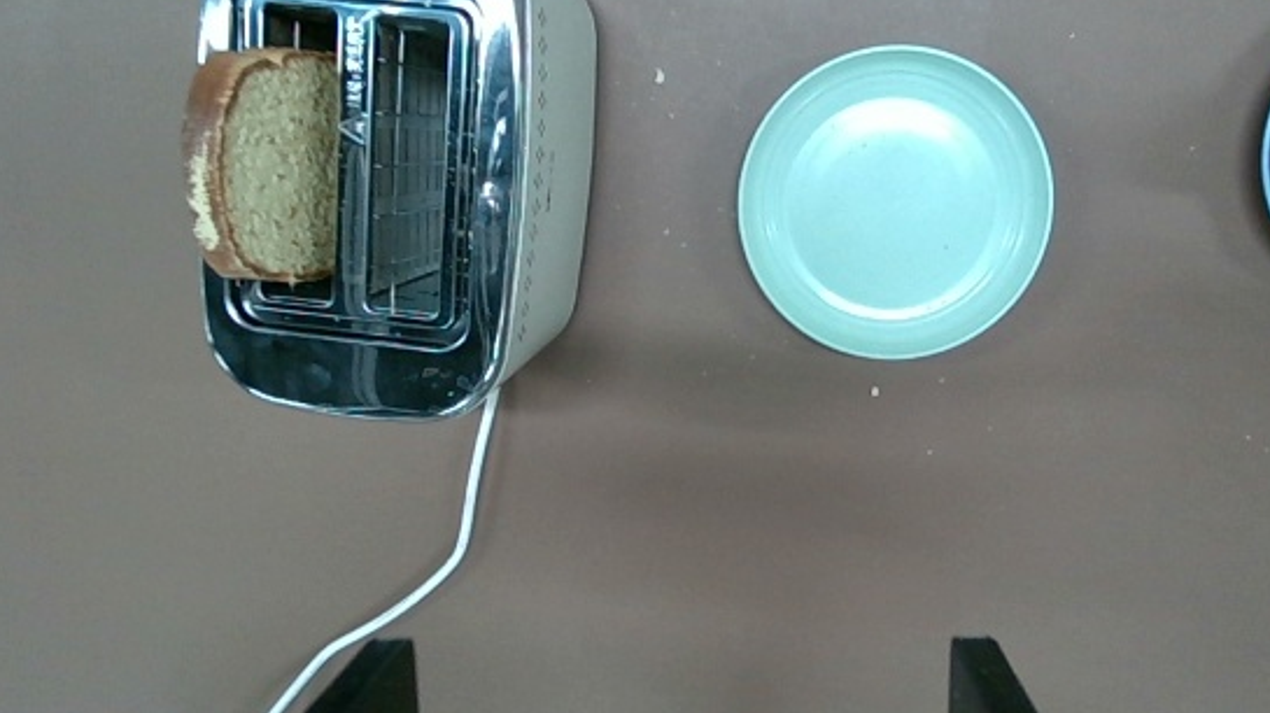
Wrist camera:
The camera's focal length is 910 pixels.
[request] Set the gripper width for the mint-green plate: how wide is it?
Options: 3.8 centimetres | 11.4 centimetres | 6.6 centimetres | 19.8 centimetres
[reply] 19.8 centimetres
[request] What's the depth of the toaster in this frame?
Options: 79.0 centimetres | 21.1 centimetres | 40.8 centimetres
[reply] 40.8 centimetres
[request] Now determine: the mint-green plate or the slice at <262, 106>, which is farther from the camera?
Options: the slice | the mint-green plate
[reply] the mint-green plate
